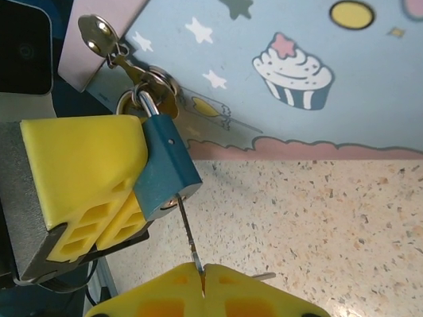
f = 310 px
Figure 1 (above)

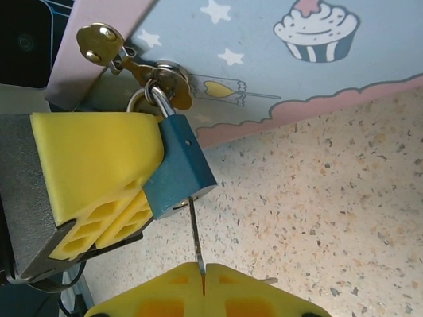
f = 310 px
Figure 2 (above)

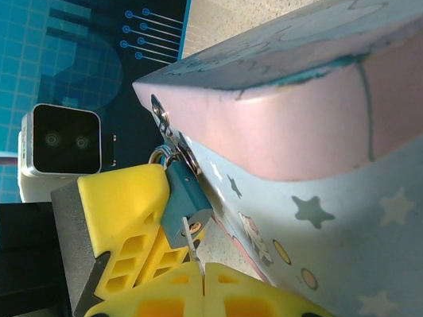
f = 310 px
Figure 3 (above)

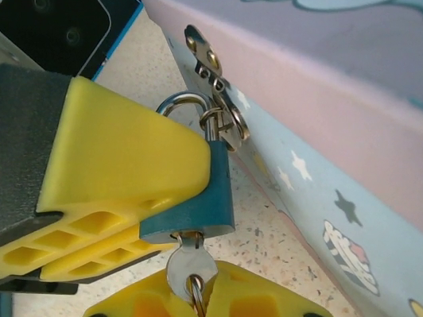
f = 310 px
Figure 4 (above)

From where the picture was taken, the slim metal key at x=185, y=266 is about 0.077 meters away.
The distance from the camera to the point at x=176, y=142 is 0.077 meters.
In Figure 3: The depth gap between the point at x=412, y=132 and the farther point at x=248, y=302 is 0.024 meters.
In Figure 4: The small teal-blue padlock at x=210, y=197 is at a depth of 0.077 meters.
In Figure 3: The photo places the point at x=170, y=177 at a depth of 0.119 meters.
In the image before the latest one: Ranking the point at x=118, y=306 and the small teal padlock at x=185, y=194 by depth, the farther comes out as the small teal padlock at x=185, y=194.
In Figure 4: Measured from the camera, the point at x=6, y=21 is 0.112 meters away.
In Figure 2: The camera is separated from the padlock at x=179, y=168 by 0.089 meters.
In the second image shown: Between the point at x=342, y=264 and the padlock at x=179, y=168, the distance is 0.087 meters.
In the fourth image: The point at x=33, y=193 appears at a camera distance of 0.063 meters.
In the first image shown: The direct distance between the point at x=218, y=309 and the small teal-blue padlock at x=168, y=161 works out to 0.045 meters.
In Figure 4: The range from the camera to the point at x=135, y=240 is 0.091 meters.
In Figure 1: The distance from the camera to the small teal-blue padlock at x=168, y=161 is 0.094 meters.
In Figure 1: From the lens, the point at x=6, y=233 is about 0.105 meters away.
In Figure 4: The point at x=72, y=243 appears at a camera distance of 0.079 meters.
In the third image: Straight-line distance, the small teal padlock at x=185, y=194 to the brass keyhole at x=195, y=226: 0.015 meters.
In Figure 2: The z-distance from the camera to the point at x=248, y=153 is 0.191 meters.
